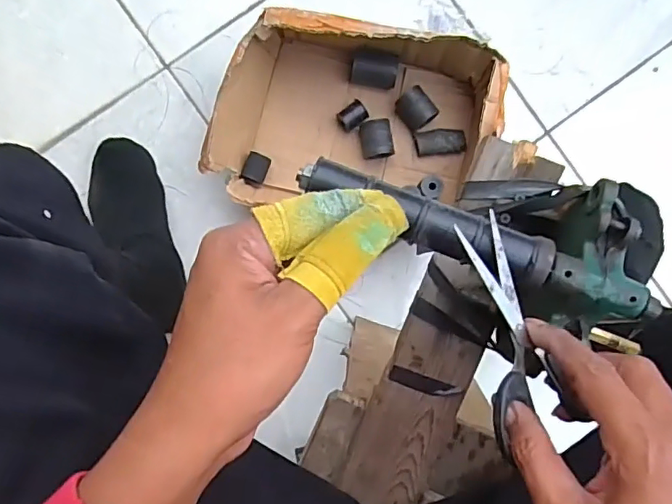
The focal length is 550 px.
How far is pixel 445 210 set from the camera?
33.9 centimetres

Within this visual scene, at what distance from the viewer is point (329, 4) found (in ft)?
2.688

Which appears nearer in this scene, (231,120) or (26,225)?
(26,225)

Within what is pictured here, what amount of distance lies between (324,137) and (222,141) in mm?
157

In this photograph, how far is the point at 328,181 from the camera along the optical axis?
0.340m

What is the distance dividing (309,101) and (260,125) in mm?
78

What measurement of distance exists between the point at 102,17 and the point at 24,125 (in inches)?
7.57

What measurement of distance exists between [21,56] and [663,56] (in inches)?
37.20

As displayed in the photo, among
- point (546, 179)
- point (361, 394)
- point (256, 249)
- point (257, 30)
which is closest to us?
point (256, 249)

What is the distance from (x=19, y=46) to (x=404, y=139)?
56.7cm

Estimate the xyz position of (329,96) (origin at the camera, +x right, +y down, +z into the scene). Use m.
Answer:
(-0.010, -0.224, 0.796)

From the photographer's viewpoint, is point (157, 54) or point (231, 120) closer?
point (231, 120)

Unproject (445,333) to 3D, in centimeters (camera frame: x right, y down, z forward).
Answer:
(8.9, 6.6, 44.7)

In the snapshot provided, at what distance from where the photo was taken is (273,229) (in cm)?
27.4

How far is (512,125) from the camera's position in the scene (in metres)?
0.823

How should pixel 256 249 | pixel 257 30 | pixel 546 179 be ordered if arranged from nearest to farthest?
pixel 256 249 → pixel 546 179 → pixel 257 30

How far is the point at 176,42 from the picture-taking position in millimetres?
808

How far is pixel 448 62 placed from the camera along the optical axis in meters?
0.756

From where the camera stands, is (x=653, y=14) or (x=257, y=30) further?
(x=653, y=14)

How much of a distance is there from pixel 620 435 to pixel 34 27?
0.880 meters

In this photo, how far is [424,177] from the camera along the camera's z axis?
2.578ft

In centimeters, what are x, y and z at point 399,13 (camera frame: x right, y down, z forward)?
(9.4, -35.4, 81.8)

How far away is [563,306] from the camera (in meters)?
0.347
